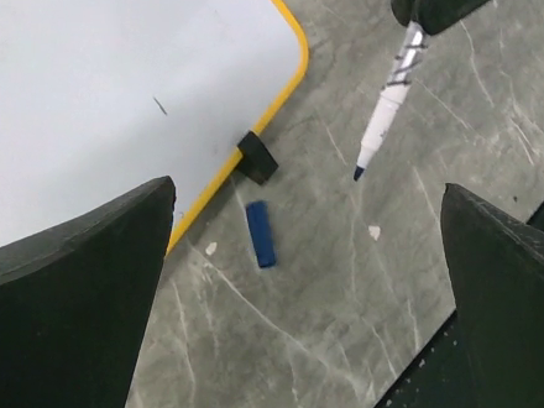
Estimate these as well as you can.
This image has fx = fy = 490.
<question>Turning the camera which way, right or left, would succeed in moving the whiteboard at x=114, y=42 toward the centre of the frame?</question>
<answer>left</answer>
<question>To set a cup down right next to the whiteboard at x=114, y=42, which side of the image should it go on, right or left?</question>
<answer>left</answer>
